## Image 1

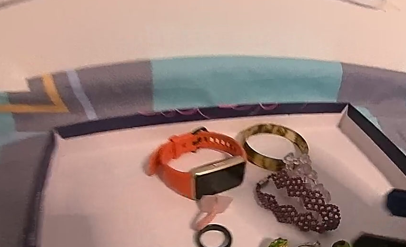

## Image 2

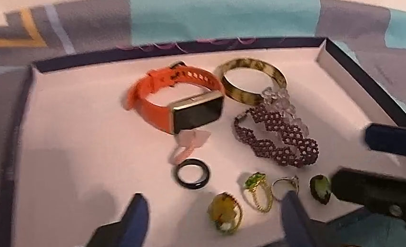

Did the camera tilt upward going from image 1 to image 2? no
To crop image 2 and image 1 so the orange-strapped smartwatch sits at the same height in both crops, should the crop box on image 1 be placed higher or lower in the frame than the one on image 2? lower
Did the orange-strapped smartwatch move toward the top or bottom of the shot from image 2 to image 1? bottom
